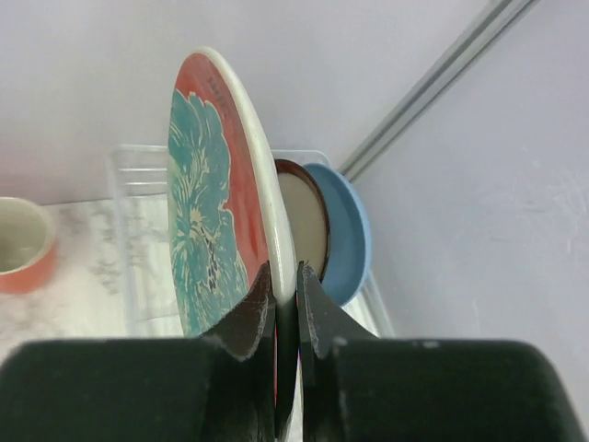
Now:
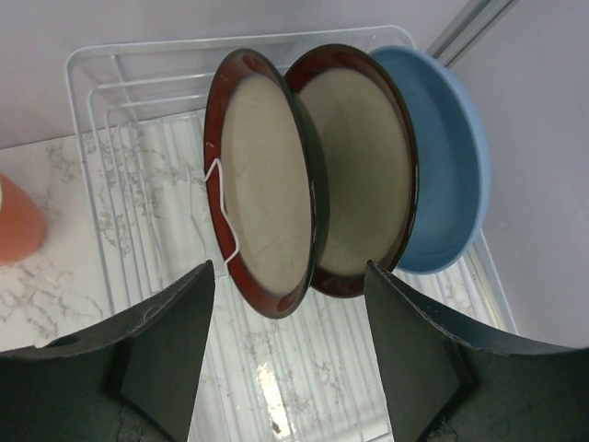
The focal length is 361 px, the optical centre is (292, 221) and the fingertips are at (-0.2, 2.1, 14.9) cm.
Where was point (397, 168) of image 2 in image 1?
[318, 234]
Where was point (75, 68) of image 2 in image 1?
[108, 156]
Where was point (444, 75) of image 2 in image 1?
[347, 186]
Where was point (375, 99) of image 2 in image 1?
[307, 193]
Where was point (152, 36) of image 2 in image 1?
[160, 142]
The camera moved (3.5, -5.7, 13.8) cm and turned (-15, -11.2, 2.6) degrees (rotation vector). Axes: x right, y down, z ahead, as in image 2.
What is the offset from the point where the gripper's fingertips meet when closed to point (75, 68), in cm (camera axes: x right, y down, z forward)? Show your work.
In image 1: (108, 156)
Lens distortion: small
Without the rotation = (108, 156) rotated by (15, 11.2, -2.6) degrees = (175, 68)
Disparity in x = 175 - 75 = 100 px
Pixels from centre = 175 - 292 = -117 px
Depth = (focal length * move right - pixels from centre * move ahead) / disparity = (361 * 3.5 - (-117) * 13.8) / 100 = (1263.5 - (-1614.6)) / 100 = 2878.1 / 100 = 28.8 cm
Right of the camera ~ -17.6 cm
Down from the camera ~ -12.3 cm
Offset = (right, down, depth) - fingertips = (-17.6, -12.3, 28.8) - (-0.2, 2.1, 14.9) = (-17.4, -14.4, 13.9) cm
If I closed now, would that point be between the fingertips? no
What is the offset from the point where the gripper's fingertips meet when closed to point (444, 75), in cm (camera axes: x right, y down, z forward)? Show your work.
In image 1: (347, 186)
Lens distortion: small, but the point shifts too little to triangulate reliably
Depth ~ 23.6 cm
Right of the camera ~ 10.1 cm
Down from the camera ~ -9.6 cm
Offset = (right, down, depth) - fingertips = (10.1, -9.6, 23.6) - (-0.2, 2.1, 14.9) = (10.3, -11.7, 8.7) cm
If I closed now, would that point be between the fingertips? no
